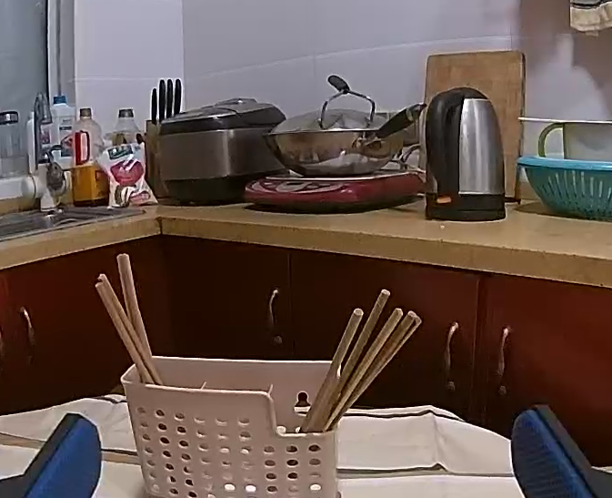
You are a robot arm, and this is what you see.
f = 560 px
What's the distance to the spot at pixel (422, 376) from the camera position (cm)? approximately 84.2cm
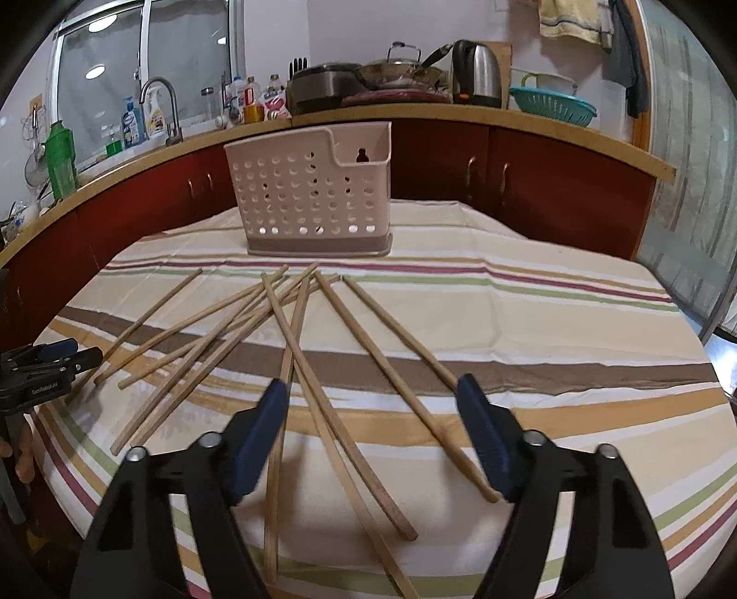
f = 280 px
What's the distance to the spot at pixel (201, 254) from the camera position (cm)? approximately 35.4cm
